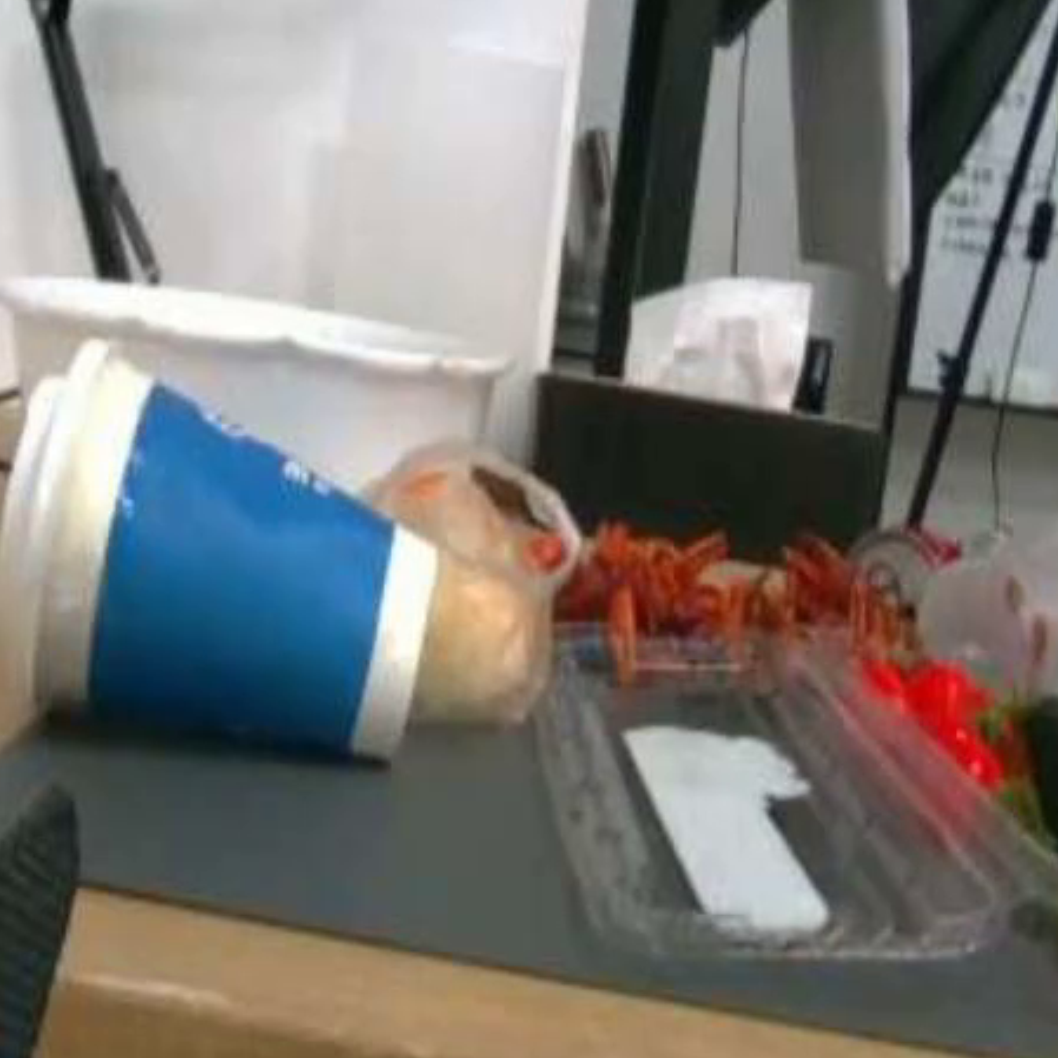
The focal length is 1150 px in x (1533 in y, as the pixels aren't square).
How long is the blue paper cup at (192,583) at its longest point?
about 4.8 inches
